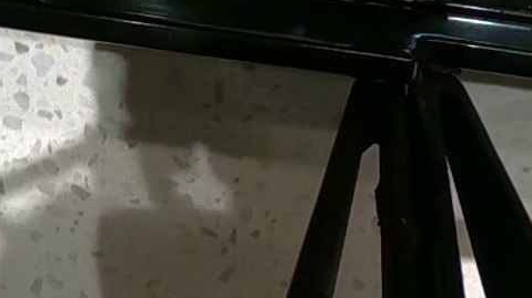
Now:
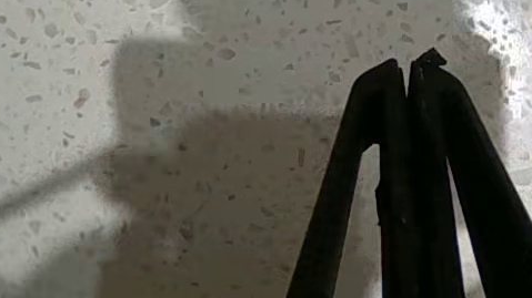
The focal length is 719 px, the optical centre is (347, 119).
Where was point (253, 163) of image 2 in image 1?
[158, 98]
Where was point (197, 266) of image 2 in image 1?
[98, 232]
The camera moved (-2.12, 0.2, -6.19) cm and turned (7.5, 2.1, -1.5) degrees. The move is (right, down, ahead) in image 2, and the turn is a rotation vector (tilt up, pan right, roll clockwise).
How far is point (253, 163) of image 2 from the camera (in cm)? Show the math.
Same point in image 1: (158, 98)
Lens distortion: small
Corrected for the turn = (158, 98) rotated by (-7.5, -2.1, 1.5) degrees = (128, 187)
Shift in x = 128 - 253 = -125 px
Pixels from centre = 128 - 347 = -219 px
Depth = (focal length * move right - pixels from centre * move ahead) / shift = (719 * (-2.12) - (-219) * (-6.19)) / (-125) = (-1524.28 - 1355.61) / (-125) = -2879.89 / (-125) = 23.0 cm
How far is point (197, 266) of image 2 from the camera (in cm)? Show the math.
Same point in image 1: (98, 232)
Lens distortion: small
Corrected for the turn = (98, 232) rotated by (-7.5, -2.1, 1.5) degrees = (56, 326)
Shift in x = 56 - 197 = -141 px
Pixels from centre = 56 - 347 = -291 px
Depth = (focal length * move right - pixels from centre * move ahead) / shift = (719 * (-2.12) - (-291) * (-6.19)) / (-141) = (-1524.28 - 1801.29) / (-141) = -3325.57 / (-141) = 23.6 cm
